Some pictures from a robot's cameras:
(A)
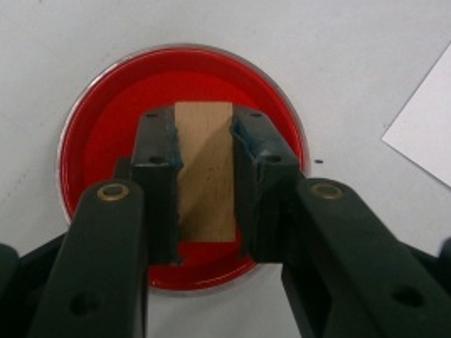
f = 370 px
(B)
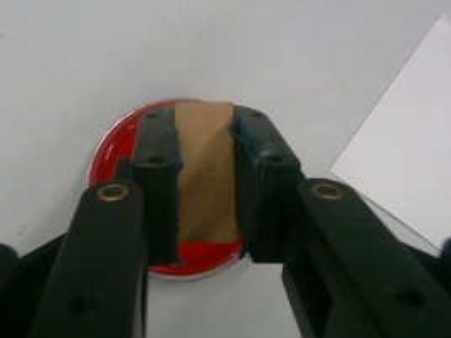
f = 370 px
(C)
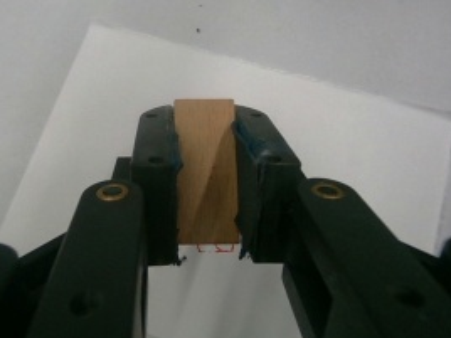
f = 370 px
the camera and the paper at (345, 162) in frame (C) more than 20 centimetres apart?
Nope.

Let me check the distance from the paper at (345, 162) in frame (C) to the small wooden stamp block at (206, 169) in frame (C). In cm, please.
It's about 6.3 centimetres.

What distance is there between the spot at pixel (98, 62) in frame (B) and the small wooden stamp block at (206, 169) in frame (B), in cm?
Best guess: 11.2 centimetres.

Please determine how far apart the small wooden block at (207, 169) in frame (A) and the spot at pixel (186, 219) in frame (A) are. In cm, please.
~1.5 centimetres

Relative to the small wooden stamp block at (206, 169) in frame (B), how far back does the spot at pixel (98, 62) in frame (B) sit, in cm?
That's about 7.8 centimetres.

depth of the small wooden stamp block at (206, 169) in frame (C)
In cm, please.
That's 10.0 centimetres.

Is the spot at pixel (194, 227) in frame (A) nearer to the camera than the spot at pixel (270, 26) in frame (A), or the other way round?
It looks like the spot at pixel (194, 227) in frame (A) is nearer.

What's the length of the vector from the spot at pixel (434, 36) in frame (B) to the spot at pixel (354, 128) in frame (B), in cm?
My estimate is 6.9 centimetres.

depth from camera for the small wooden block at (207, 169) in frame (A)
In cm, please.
10.1 centimetres.

